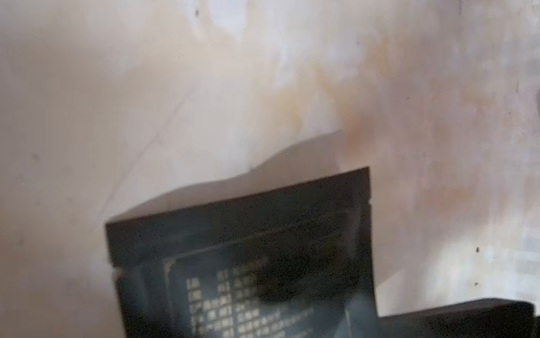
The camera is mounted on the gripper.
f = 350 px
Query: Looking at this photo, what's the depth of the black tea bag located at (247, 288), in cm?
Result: 9.1 cm
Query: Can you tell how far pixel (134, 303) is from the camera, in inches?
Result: 2.9 in
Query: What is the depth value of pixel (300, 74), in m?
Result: 0.111 m
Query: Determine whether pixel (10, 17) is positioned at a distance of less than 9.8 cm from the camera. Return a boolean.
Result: True
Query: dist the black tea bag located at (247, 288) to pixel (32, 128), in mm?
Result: 61 mm
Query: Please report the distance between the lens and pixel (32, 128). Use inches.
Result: 2.4 in
